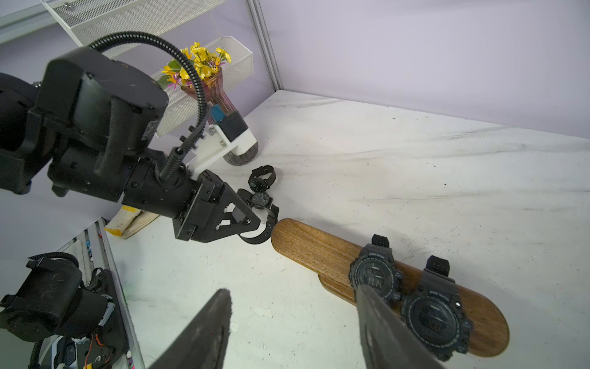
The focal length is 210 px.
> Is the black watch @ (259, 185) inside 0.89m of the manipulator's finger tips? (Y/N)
Y
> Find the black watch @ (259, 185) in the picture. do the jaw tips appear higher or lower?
lower
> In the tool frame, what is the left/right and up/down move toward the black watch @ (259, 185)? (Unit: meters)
left: 0.076m and down: 0.130m
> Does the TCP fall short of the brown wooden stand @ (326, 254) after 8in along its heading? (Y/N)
N
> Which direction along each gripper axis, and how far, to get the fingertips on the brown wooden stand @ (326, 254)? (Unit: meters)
right: 0.043m, down: 0.106m and forward: 0.132m
